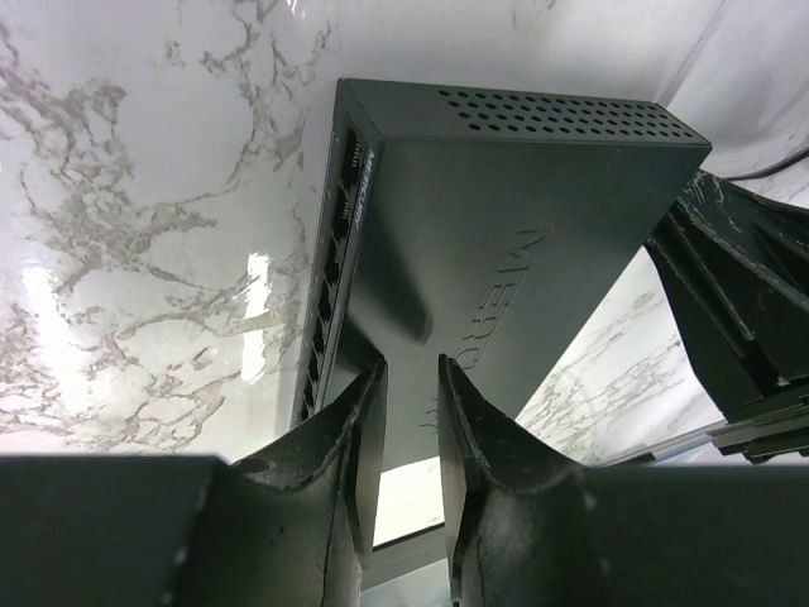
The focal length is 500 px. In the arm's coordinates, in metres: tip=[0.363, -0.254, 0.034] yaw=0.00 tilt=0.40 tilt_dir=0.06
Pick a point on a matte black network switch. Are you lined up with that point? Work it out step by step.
Matte black network switch: at (487, 214)
Going straight down, the gripper lands at: (402, 359)
Offset right in the picture ~ 0.022 m
Offset up in the picture ~ 0.049 m
Picture right, in the arm's axes = (cos(yaw), sin(yaw)) = (cos(0.00), sin(0.00)) = (1.000, 0.000)
Picture up, in the arm's axes = (-sin(yaw), cos(yaw)) = (0.000, 1.000)
Move = offset right * picture right + offset up * picture up = 0.022 * (1.000, 0.000) + 0.049 * (0.000, 1.000) = (0.022, 0.049) m
Goal = tip + move = (0.363, -0.254) + (0.022, 0.049) = (0.385, -0.205) m
Distance to move = sqrt(0.022**2 + 0.049**2) = 0.054 m
Lined up (within 0.02 m)? 0.054 >= 0.02, so no
